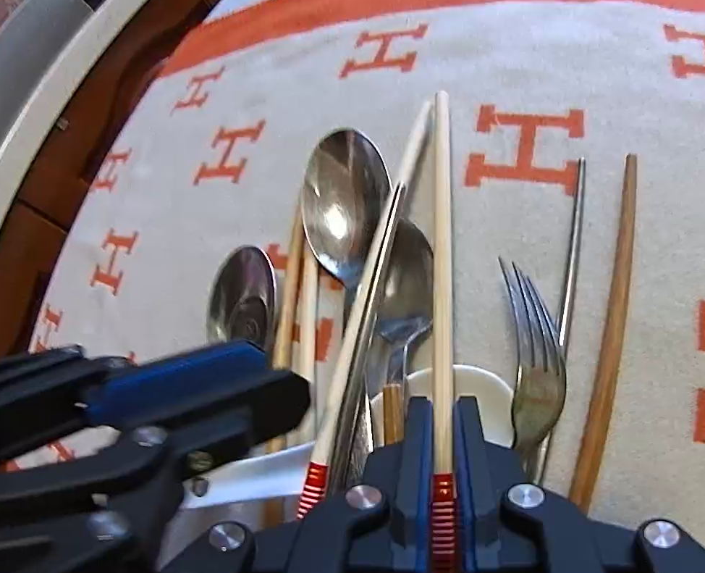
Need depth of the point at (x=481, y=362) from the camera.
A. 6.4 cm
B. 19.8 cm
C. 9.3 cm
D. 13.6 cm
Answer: D. 13.6 cm
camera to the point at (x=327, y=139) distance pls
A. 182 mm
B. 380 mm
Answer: A. 182 mm
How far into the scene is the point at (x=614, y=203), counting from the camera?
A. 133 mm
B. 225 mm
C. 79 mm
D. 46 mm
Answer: A. 133 mm
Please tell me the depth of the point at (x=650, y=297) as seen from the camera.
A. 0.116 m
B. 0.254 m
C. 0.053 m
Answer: A. 0.116 m
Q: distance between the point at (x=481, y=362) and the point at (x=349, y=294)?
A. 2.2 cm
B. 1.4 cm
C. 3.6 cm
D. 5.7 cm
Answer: D. 5.7 cm
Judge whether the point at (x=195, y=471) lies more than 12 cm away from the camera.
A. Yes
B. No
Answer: B. No
